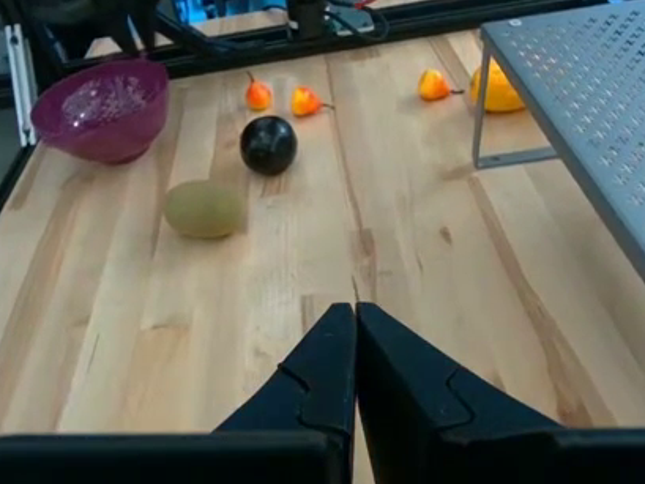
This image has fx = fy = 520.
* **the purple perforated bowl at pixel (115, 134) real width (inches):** 6
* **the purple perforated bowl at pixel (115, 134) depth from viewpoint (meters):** 0.52
